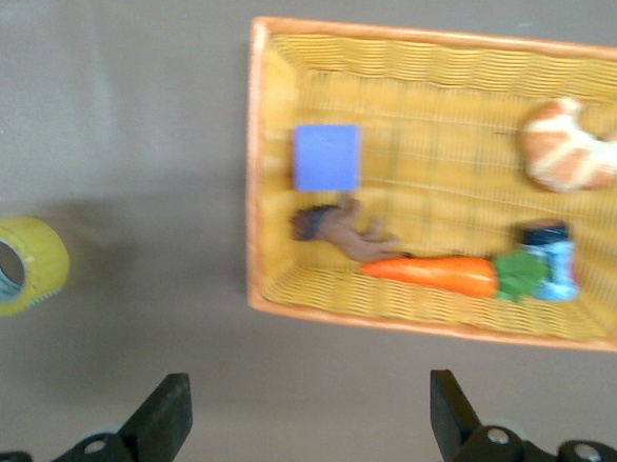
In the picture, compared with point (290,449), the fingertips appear higher.
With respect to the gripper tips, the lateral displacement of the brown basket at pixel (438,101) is 11.9cm to the right.
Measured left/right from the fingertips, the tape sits 32.5cm to the left.
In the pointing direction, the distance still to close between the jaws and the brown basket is 28.9cm.
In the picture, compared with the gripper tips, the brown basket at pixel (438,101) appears higher.
